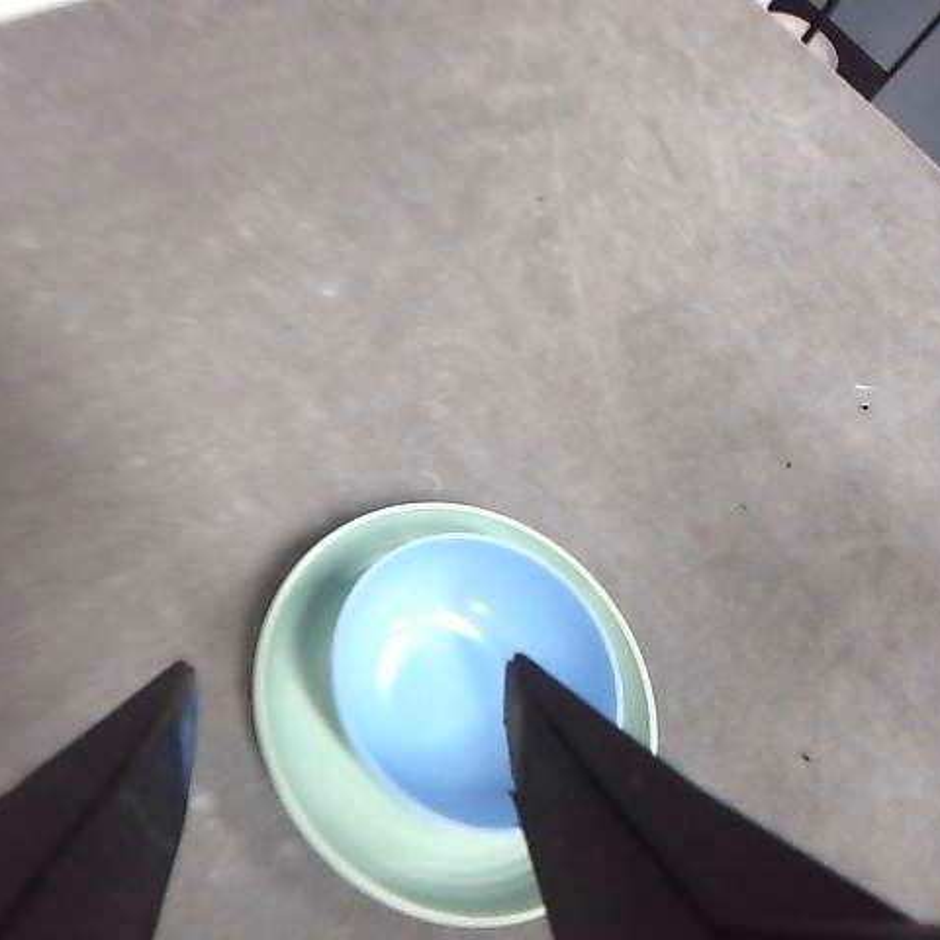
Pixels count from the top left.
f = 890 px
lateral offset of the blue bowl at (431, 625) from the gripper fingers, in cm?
right 4.0
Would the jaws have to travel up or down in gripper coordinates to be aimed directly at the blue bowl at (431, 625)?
down
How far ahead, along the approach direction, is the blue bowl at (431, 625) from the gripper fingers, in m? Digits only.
0.299
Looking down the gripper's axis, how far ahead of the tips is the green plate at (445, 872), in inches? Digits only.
8.5
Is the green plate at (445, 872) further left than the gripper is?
Nope
